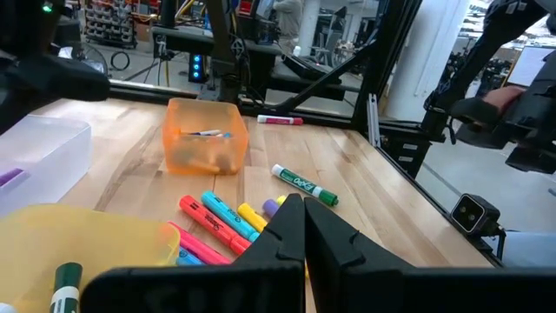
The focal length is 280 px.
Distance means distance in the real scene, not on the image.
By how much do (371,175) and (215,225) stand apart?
0.335 meters

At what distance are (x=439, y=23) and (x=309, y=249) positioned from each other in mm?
3778

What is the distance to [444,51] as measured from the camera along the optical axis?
3161 millimetres

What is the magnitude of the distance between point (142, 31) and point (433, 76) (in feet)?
12.728

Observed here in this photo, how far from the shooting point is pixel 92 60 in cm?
271.5

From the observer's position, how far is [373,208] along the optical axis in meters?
0.433

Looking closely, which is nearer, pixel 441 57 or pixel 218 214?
pixel 218 214

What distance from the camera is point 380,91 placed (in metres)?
0.767

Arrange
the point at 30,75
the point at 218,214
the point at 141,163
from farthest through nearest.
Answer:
the point at 141,163
the point at 218,214
the point at 30,75

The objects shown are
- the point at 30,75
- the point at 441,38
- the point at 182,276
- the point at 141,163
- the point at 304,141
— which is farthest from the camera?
the point at 441,38

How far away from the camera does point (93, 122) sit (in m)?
0.531

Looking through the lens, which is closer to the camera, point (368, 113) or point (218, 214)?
point (218, 214)

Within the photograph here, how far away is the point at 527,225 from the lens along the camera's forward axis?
6.471 ft

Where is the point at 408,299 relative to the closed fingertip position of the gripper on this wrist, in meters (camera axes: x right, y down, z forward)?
(0.007, 0.000, -0.072)

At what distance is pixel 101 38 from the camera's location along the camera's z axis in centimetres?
363.2

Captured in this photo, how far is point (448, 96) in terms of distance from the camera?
844 millimetres

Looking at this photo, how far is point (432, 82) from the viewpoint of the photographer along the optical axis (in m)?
3.308

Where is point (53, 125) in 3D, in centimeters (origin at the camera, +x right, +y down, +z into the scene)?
(-30.7, -4.5, 37.6)

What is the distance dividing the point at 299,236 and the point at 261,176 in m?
0.399

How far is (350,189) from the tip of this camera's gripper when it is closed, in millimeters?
386

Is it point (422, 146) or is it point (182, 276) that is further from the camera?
point (422, 146)

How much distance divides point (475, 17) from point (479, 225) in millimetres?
3788

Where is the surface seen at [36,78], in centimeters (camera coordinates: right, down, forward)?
(-21.0, -6.9, 23.9)

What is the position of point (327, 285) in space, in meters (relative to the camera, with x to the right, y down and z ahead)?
(0.012, 0.032, 0.071)

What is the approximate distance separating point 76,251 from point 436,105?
3.121 feet

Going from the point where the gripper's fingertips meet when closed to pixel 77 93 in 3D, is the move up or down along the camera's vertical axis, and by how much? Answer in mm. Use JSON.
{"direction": "up", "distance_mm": 79}

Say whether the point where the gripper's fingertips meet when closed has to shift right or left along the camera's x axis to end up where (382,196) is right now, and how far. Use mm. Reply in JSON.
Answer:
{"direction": "right", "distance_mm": 162}
